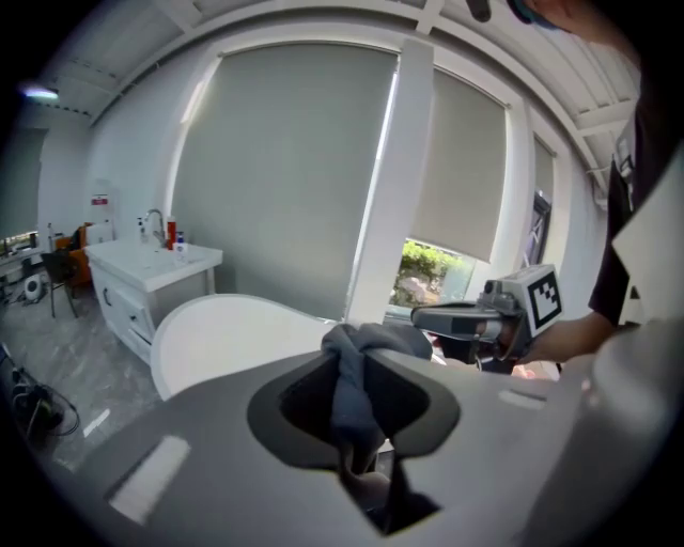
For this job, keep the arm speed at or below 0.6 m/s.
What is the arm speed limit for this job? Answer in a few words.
0.6 m/s
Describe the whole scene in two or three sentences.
A fisheye view shows a bright room with white walls, tall windows covered by grey blinds, and a white sink cabinet on the left. In the foreground, dark grey cloth is by the gripper's opening. On the right, a person's arm is next to a device with a black-and-white square marker.
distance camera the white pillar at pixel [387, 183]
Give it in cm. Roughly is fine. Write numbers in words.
Seventy-three centimetres
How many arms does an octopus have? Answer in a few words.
Eight arms
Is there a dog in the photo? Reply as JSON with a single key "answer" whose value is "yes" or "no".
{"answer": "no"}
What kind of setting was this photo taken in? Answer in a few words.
An indoor room
